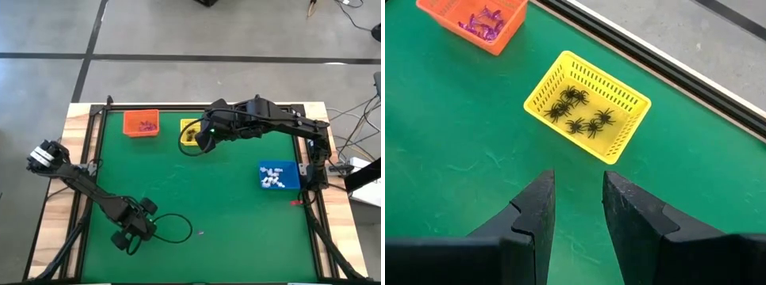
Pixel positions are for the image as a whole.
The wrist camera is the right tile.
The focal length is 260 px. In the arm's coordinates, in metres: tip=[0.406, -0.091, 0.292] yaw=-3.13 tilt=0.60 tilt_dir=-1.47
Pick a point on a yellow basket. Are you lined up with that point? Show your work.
Yellow basket: at (587, 104)
Spot straight below the gripper: (579, 200)
Offset right in the image ~ 0.014 m
Offset up in the image ~ 0.152 m
Image right, in the arm's axes = (cos(yaw), sin(yaw)) = (cos(-3.13), sin(-3.13)) = (-1.000, -0.012)
Image up, in the arm's axes = (-sin(yaw), cos(yaw)) = (0.012, -1.000)
Move = offset right * image right + offset up * image up = 0.014 * (-1.000, -0.012) + 0.152 * (0.012, -1.000) = (-0.012, -0.152) m
Target = tip + move = (0.406, -0.091) + (-0.012, -0.152) = (0.394, -0.243) m
Length of the move = sqrt((-0.012)**2 + (-0.152)**2) = 0.152 m
Lined up (within 0.02 m)? 0.152 >= 0.02, so no
